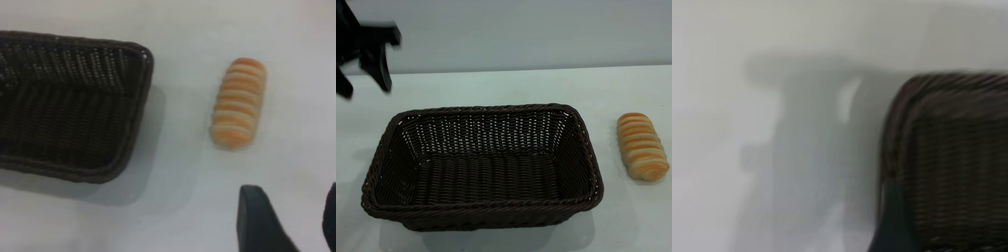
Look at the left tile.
How wide is the bread located at column 237, row 102, for grasping purposes?
A: 63 mm
B: 41 mm
-> A
Let me know the depth of the bread located at column 237, row 102.
A: 440 mm
B: 863 mm
-> A
Where along the depth axis is the basket located at column 146, row 84, counting from the camera?
A: 211 mm
B: 400 mm
C: 111 mm
D: 759 mm
-> B
